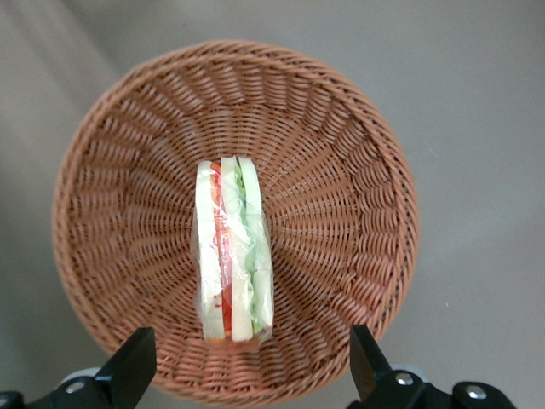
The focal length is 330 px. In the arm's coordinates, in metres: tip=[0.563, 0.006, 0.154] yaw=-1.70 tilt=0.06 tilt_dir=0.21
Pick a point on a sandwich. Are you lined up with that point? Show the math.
Sandwich: at (232, 254)
Going straight down, the gripper lands at: (256, 285)
Error right in the picture ≈ -0.016 m
Error up in the picture ≈ 0.019 m
Picture right, in the arm's axes = (cos(yaw), sin(yaw)) = (cos(-1.70), sin(-1.70)) = (-0.129, -0.992)
Picture up, in the arm's axes = (-sin(yaw), cos(yaw)) = (0.992, -0.129)
Move = error right × picture right + error up × picture up = -0.016 × (-0.129, -0.992) + 0.019 × (0.992, -0.129) = (0.021, 0.013) m
New position = tip + move = (0.563, 0.006) + (0.021, 0.013) = (0.584, 0.019) m
Length of the move = √(0.021² + 0.013²) = 0.025 m
Lined up (within 0.02 m)? 0.025 ≥ 0.02, so no
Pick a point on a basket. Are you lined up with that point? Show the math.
Basket: at (341, 161)
Going straight down, the gripper lands at: (256, 285)
Error right in the picture ≈ 0.067 m
Error up in the picture ≈ 0.079 m
Picture right, in the arm's axes = (cos(yaw), sin(yaw)) = (cos(-1.70), sin(-1.70)) = (-0.129, -0.992)
Picture up, in the arm's axes = (-sin(yaw), cos(yaw)) = (0.992, -0.129)
Move = error right × picture right + error up × picture up = 0.067 × (-0.129, -0.992) + 0.079 × (0.992, -0.129) = (0.070, -0.077) m
New position = tip + move = (0.563, 0.006) + (0.070, -0.077) = (0.633, -0.071) m
Length of the move = √(0.070² + (-0.077)²) = 0.104 m
Lined up (within 0.02 m)? 0.104 ≥ 0.02, so no
